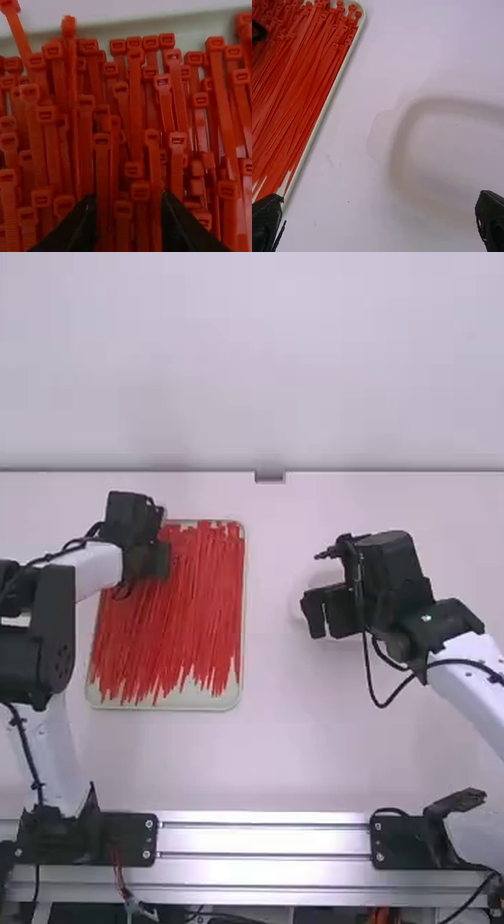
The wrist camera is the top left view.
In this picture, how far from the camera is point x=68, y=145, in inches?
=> Maybe 4.0 in.
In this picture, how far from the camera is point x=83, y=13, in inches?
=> Maybe 4.8 in.
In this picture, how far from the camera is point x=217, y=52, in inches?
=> Maybe 4.4 in.
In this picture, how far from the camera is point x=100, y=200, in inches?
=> Maybe 3.9 in.
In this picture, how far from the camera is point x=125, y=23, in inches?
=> Maybe 4.5 in.
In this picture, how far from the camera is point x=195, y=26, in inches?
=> Maybe 4.6 in.
